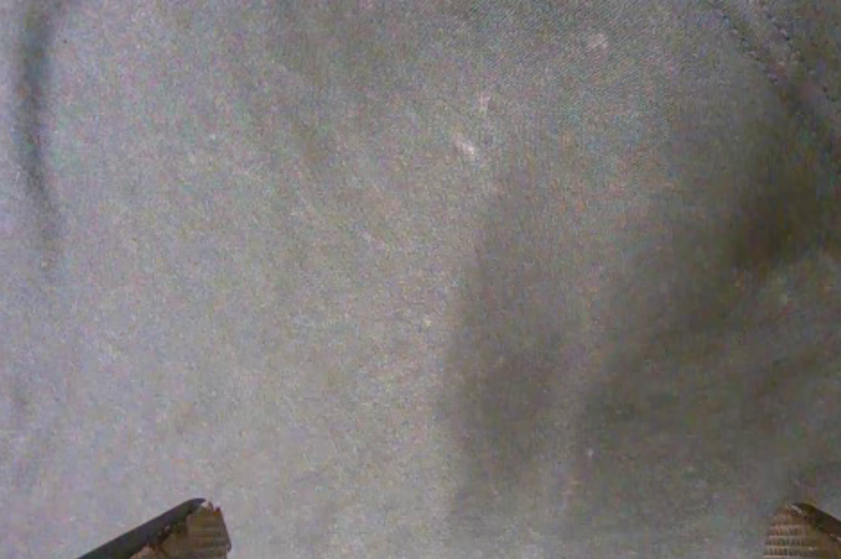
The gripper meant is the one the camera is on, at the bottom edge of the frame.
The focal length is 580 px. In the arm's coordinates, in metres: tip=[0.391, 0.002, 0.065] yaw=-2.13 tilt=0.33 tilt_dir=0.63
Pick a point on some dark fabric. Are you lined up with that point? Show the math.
Dark fabric: pixel (506, 285)
Spot straight below the gripper: (575, 369)
Error right in the image ≈ -0.020 m
Error up in the image ≈ 0.021 m
Image right, in the arm's axes = (cos(yaw), sin(yaw)) = (cos(-2.13), sin(-2.13)) = (-0.531, -0.848)
Image up, in the arm's axes = (-sin(yaw), cos(yaw)) = (0.848, -0.531)
Move = error right × image right + error up × image up = -0.020 × (-0.531, -0.848) + 0.021 × (0.848, -0.531) = (0.028, 0.006) m
New position = tip + move = (0.391, 0.002) + (0.028, 0.006) = (0.419, 0.008) m
Distance to move = √(0.028² + 0.006²) = 0.029 m
Lined up (within 0.02 m)? 0.029 ≥ 0.02, so no
